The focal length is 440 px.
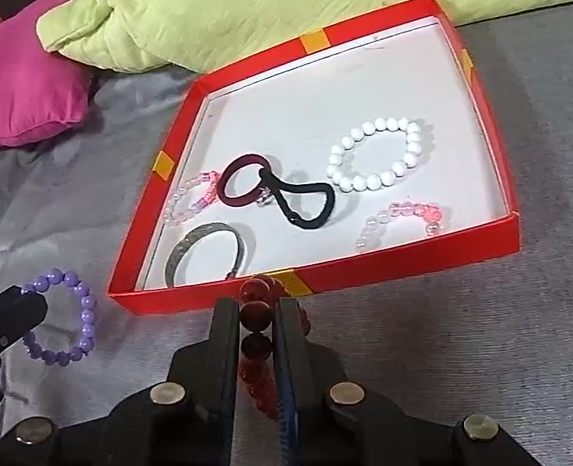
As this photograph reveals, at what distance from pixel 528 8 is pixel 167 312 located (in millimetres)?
396

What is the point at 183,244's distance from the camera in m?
0.32

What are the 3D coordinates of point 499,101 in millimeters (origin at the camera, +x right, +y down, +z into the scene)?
(150, -88, 268)

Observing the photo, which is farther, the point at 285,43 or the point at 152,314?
the point at 285,43

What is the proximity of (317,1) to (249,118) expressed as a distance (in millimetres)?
138

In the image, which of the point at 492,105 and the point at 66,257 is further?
the point at 66,257

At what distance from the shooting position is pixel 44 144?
0.64 meters

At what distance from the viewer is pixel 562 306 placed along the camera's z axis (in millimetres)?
171

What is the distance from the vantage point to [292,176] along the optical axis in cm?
31.1

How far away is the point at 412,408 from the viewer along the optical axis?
0.18 metres

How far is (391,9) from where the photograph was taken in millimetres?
355

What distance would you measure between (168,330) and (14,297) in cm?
10.4

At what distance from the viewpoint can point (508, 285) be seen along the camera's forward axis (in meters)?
0.19

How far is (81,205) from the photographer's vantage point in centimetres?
45.0

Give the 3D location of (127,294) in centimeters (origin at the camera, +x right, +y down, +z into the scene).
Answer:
(-10.7, 4.3, 28.0)

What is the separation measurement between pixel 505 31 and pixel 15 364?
51.9cm

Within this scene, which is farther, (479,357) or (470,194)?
(470,194)

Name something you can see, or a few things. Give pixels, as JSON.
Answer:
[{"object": "dark red bead bracelet", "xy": [253, 350]}, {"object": "purple bracelet", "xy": [67, 325]}]
